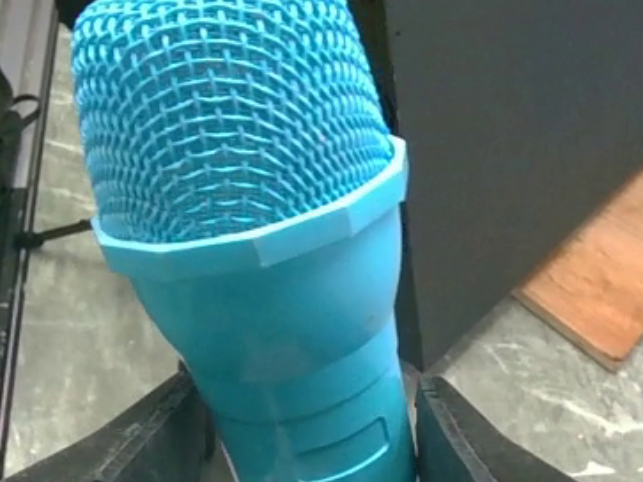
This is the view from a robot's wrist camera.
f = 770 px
How far back from the lens is the spot at column 112, row 64? 10.1 cm.
How far back from the lens is the spot at column 518, row 245? 58.8 cm.
How far back from the lens is the spot at column 0, row 31? 75.9 cm.
How far back from the lens is the spot at column 420, row 264? 49.6 cm.
How far back from the lens is the spot at column 466, row 351? 60.1 cm.
